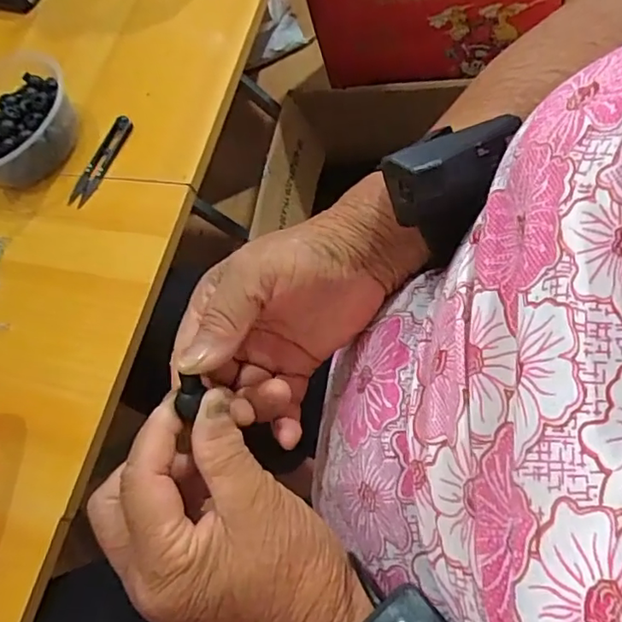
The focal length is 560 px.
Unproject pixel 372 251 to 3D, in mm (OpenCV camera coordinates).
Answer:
(30, -30, 277)

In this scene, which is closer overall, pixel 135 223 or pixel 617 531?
pixel 617 531

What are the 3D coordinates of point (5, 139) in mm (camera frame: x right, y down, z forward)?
(-297, -166, 541)

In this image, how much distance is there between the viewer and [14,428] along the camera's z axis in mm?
457

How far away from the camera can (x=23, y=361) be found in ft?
1.563

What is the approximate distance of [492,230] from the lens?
216 millimetres

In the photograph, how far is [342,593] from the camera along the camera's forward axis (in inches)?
9.04

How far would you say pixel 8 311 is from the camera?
501 mm

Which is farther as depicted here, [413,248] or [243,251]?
[413,248]

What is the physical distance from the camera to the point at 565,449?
0.157 meters

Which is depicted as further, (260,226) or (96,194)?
(260,226)

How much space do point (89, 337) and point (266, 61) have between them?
940 mm

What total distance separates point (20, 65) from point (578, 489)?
24.37 inches

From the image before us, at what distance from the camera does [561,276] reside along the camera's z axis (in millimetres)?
168

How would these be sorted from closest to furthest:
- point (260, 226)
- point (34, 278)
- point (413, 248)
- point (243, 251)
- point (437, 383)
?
point (437, 383) → point (243, 251) → point (413, 248) → point (34, 278) → point (260, 226)

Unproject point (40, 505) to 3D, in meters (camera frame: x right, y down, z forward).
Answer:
(-0.208, 0.149, 0.428)

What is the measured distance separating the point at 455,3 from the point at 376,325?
2.128ft

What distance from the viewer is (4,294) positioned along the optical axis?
1.673ft

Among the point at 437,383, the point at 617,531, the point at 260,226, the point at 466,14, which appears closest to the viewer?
the point at 617,531

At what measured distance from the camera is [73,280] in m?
0.503

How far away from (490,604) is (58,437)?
0.372 meters

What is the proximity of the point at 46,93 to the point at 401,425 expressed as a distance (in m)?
0.499

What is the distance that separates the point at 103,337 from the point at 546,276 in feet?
1.278
